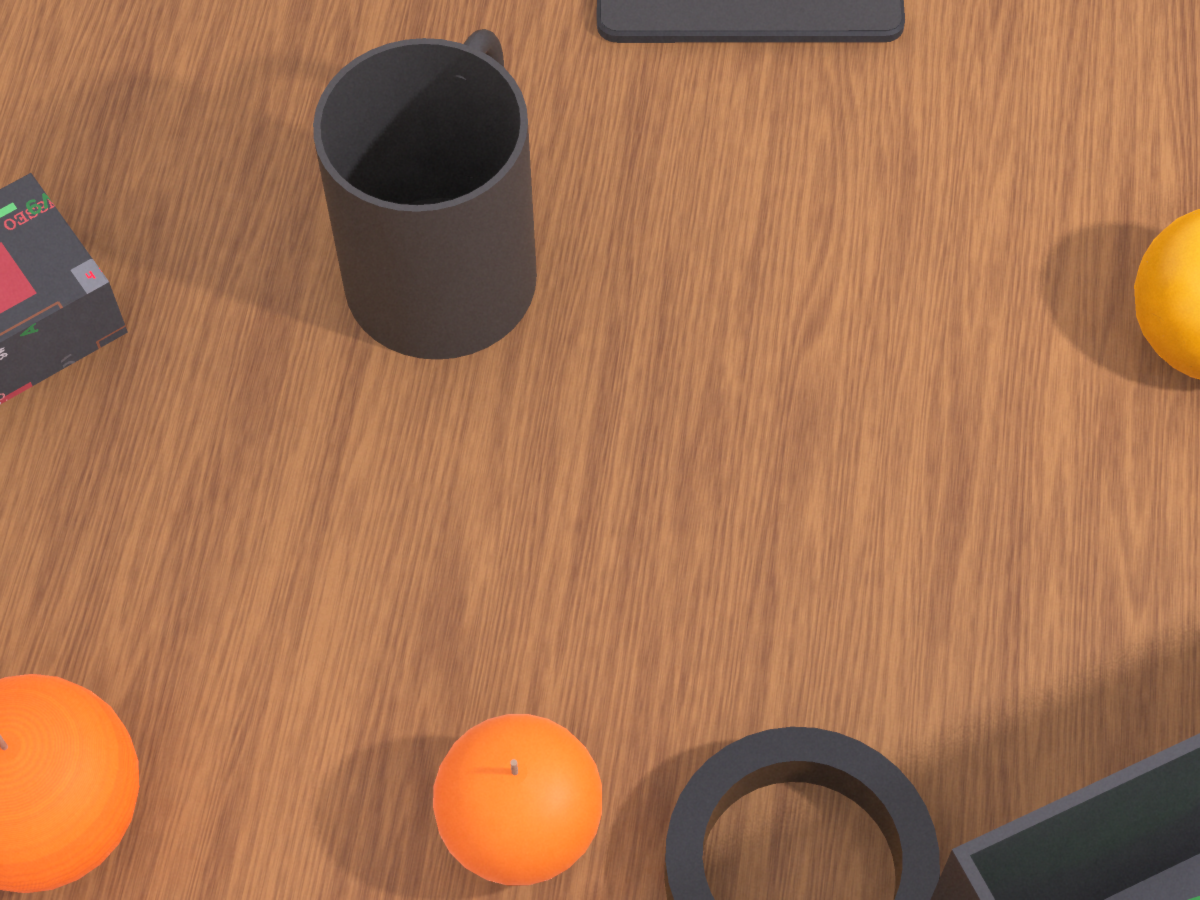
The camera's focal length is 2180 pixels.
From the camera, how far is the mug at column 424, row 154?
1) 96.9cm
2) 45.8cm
1
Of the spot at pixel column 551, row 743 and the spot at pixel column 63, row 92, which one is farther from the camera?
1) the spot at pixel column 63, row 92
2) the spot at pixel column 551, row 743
1
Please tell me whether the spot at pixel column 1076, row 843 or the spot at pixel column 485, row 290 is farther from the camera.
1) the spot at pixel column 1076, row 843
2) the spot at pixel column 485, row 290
2
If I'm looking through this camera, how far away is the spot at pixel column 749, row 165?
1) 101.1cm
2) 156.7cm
1
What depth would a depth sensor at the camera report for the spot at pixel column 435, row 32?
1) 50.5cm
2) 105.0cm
2
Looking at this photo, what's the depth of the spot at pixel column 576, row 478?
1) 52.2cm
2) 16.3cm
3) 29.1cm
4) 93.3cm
4
